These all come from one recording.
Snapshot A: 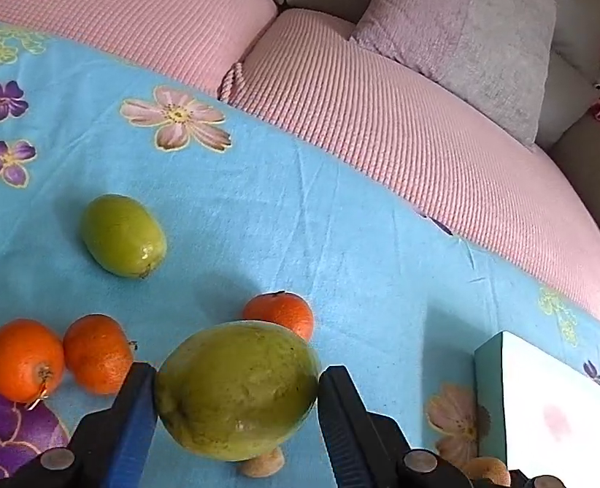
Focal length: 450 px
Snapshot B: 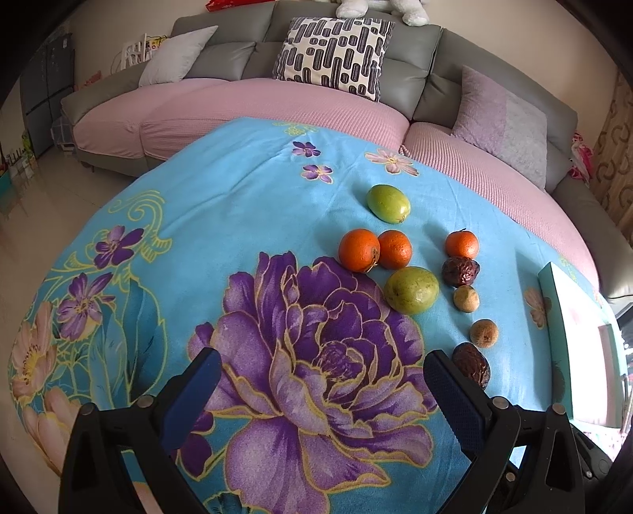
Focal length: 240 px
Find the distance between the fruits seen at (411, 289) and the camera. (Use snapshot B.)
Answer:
Around 16.3cm.
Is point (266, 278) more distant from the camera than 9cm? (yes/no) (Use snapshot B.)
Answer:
Yes.
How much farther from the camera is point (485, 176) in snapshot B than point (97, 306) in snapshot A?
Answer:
21.5cm.
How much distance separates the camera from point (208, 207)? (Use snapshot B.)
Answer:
Around 20.5cm.
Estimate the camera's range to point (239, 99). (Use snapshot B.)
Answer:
Around 46.5cm.
